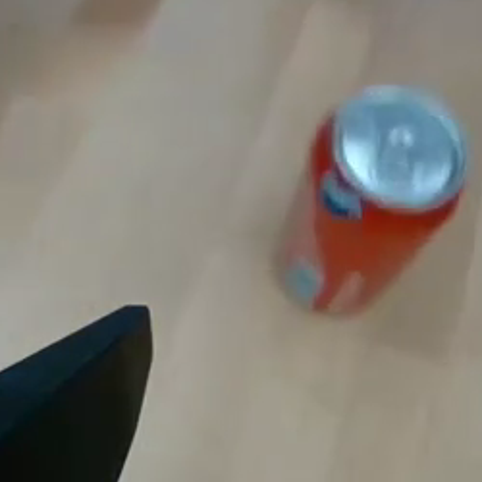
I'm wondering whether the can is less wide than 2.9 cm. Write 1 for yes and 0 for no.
0

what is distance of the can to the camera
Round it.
23 cm from the camera.

